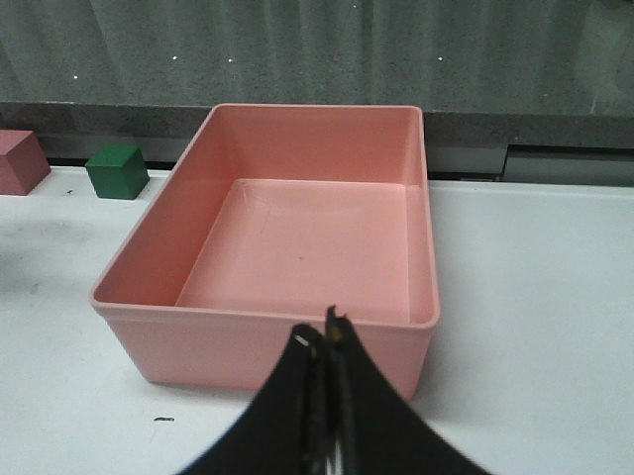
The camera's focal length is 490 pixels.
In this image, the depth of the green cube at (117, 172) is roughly 58 cm.
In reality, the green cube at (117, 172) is 6 cm wide.
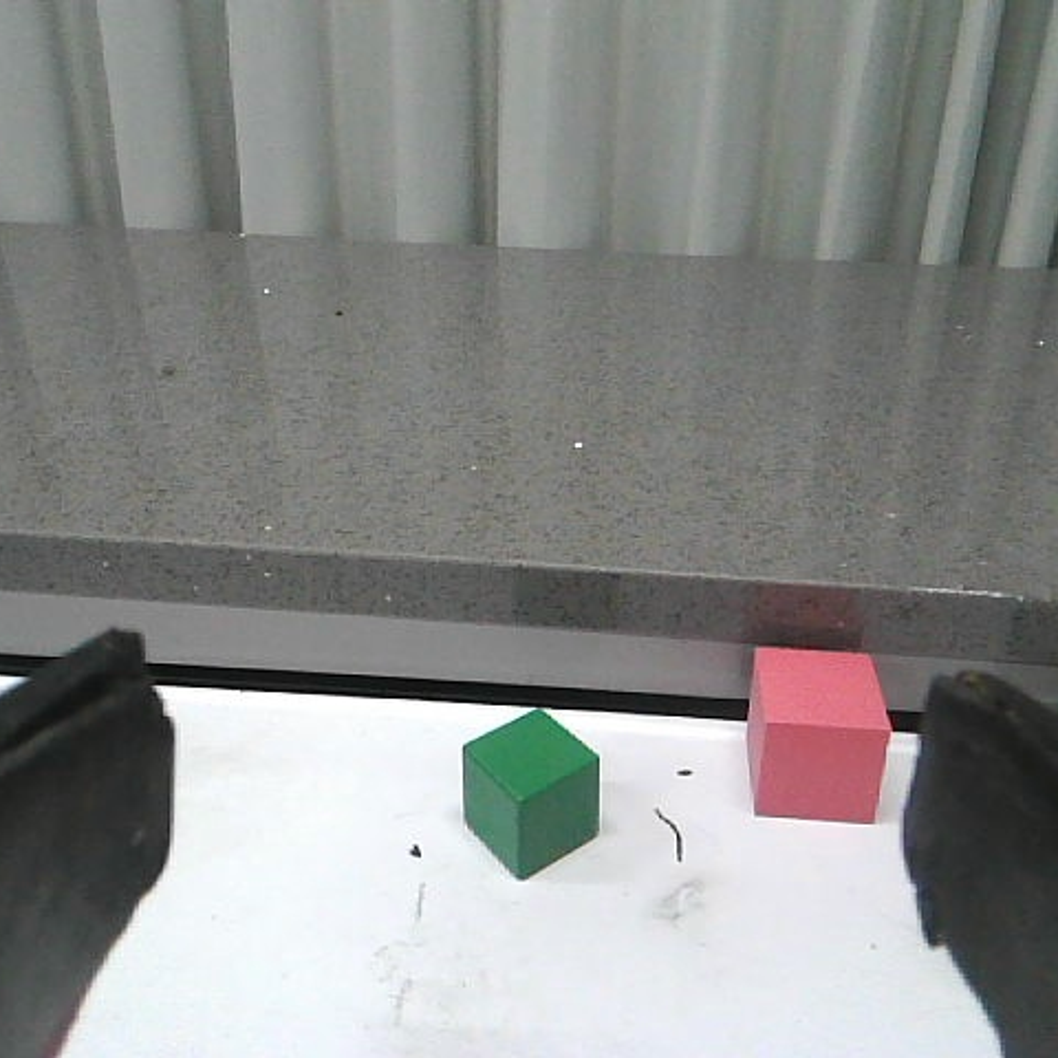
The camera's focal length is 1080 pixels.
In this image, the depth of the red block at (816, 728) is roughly 52 cm.
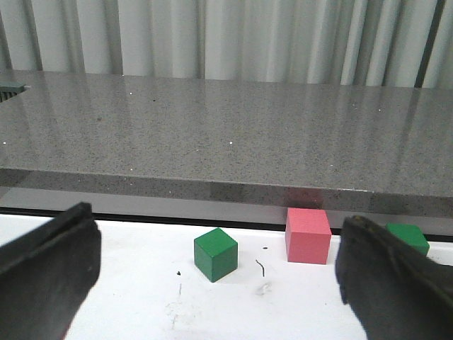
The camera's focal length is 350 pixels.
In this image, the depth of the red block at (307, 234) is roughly 52 cm.
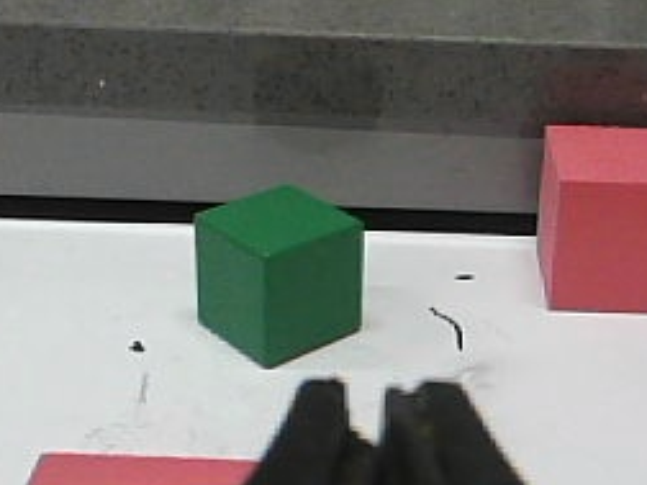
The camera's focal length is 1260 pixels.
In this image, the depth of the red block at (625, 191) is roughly 50 cm.
